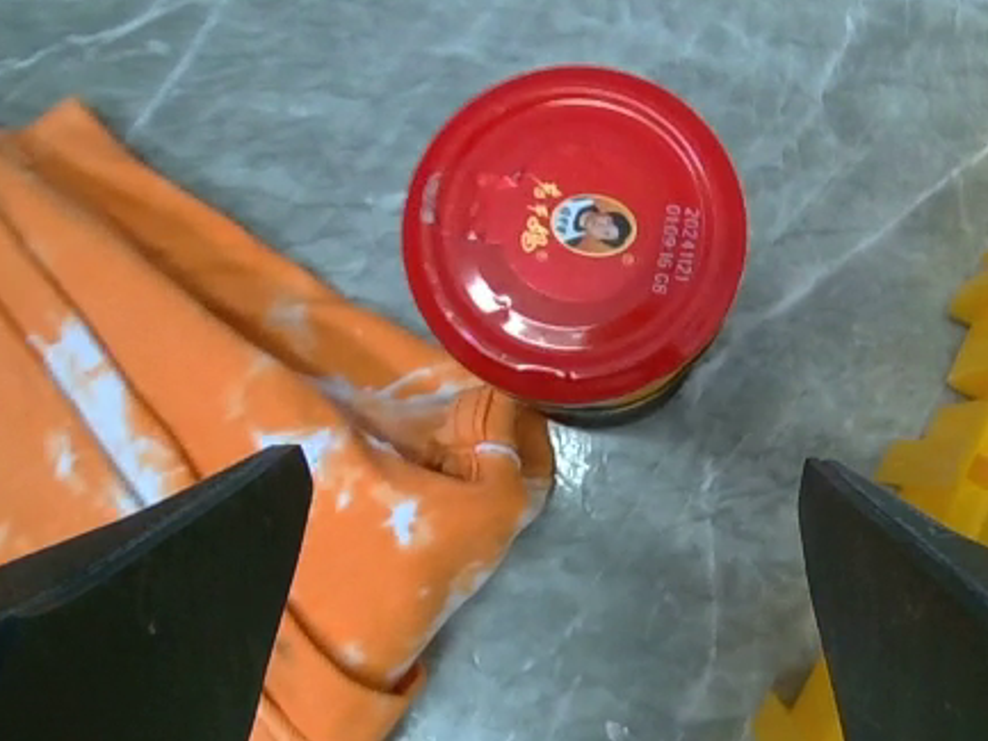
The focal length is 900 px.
The estimated width of the red-capped jar at (573, 215) is 6.4cm.
Measured from the camera, the orange cloth at (85, 340) is 26.4cm away.
The distance from the camera to the red-capped jar at (573, 215) comes out to 16.6cm.
